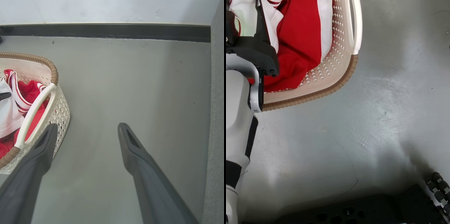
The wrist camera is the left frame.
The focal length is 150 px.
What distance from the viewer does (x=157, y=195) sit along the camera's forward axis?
62mm

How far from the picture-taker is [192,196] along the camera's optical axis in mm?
267

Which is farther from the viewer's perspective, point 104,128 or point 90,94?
point 90,94

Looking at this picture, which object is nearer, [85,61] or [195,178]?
[195,178]

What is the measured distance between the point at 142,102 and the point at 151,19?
23.9 cm

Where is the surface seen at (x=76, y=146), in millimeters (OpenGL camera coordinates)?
(-83, -80, -340)

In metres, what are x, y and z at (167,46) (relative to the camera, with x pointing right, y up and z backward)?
(0.151, 0.183, -0.458)

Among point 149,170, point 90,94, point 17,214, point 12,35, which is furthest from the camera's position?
point 12,35

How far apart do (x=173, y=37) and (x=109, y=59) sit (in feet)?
0.609

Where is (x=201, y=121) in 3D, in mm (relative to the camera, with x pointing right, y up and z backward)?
(182, -20, -332)

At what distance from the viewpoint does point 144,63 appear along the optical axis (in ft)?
1.435

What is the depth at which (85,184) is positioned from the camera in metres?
0.296

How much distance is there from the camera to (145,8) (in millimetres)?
423

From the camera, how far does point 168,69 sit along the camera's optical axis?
0.414 m

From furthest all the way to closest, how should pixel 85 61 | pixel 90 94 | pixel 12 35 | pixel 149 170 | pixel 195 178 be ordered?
pixel 12 35
pixel 85 61
pixel 90 94
pixel 195 178
pixel 149 170

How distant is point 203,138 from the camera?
313 mm

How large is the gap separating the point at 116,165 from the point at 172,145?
11.8cm

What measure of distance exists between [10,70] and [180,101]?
1.262 feet

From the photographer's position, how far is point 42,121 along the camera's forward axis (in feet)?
0.766

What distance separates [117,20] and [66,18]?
17.4cm

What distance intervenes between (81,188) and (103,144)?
4.03 inches

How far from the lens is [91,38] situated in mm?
535
